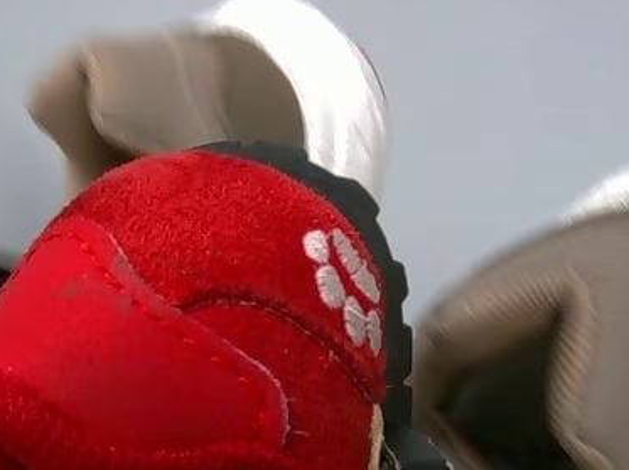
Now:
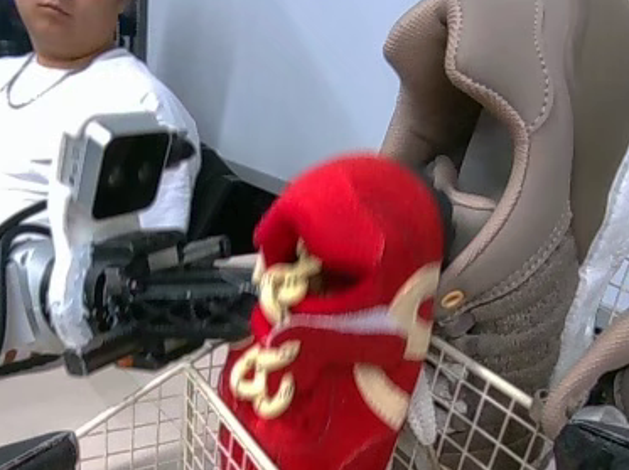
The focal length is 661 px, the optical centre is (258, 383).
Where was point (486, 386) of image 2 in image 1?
out of view
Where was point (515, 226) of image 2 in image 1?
hidden
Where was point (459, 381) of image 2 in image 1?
out of view
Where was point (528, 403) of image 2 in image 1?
out of view
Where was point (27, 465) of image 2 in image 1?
on the gripper
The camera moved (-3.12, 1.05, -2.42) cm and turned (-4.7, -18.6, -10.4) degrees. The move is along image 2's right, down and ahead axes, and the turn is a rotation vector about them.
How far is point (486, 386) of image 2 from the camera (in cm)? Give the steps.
Match in image 1: out of view, so can't triangulate
Depth by eye ≈ 23.2 cm
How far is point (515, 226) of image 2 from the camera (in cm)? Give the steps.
Match in image 1: hidden, so can't triangulate
Depth by eye ≈ 21.1 cm
